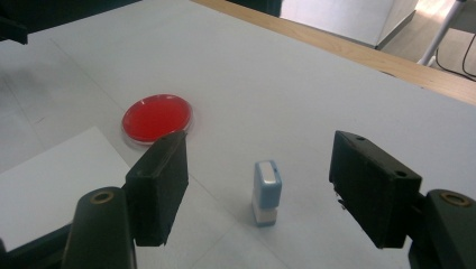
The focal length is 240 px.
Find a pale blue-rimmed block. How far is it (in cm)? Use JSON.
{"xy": [268, 184], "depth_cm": 16.0}
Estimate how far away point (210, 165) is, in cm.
24.5
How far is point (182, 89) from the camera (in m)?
0.33
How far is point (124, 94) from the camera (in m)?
0.33
